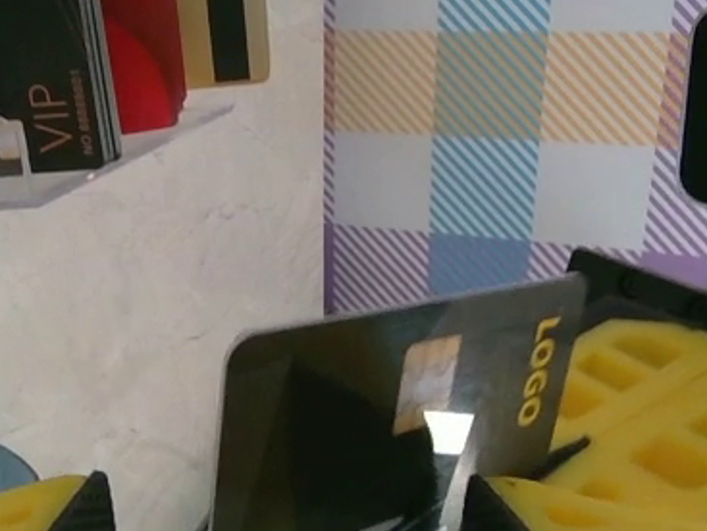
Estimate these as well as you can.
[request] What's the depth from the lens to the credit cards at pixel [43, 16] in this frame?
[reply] 19.1 centimetres
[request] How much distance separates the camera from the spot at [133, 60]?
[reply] 22.3 centimetres
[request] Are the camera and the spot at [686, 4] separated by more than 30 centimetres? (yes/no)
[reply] yes
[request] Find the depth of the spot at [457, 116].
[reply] 64.8 centimetres
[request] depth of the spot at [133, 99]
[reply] 22.6 centimetres
